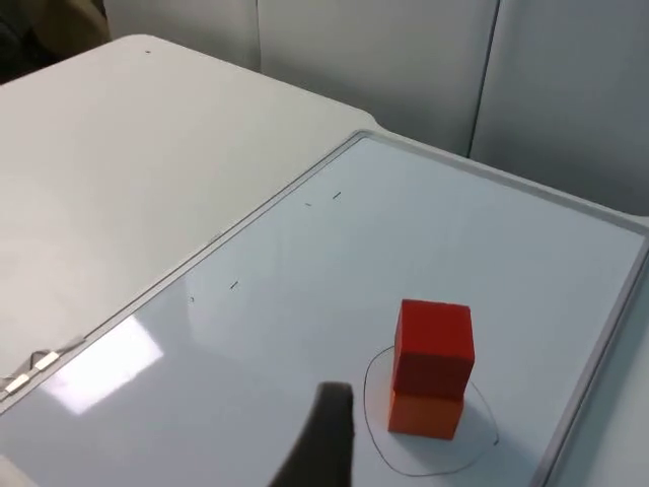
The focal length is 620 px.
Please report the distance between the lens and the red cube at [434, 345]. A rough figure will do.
Approximately 42 centimetres
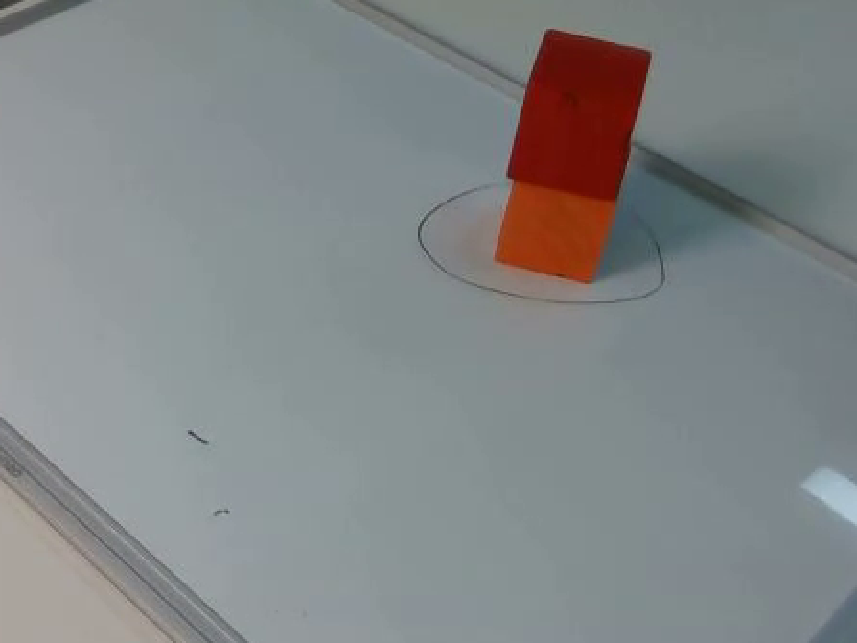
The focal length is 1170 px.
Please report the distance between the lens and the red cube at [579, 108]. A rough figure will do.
Approximately 52 centimetres
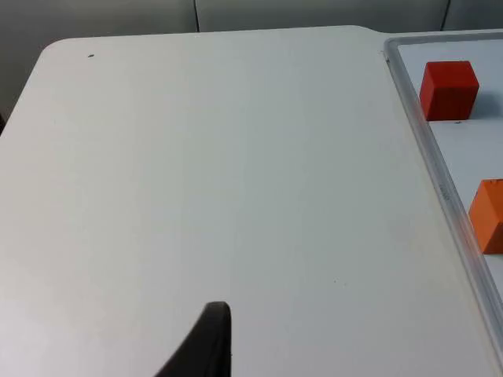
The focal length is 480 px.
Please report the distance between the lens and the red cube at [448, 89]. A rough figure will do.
Approximately 55 centimetres
